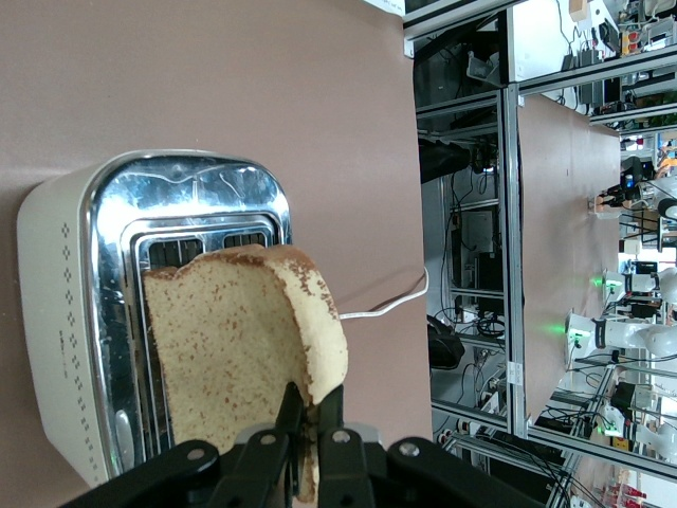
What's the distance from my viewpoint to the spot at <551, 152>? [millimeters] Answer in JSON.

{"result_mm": 1589}

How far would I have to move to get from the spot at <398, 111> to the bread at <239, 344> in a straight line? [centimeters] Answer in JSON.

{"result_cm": 68.6}

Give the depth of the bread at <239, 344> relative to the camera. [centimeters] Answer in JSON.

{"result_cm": 16.6}

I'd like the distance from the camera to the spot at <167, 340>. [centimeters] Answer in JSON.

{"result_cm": 21.3}

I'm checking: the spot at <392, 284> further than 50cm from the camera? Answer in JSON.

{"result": true}

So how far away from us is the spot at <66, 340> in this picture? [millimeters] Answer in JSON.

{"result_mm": 251}

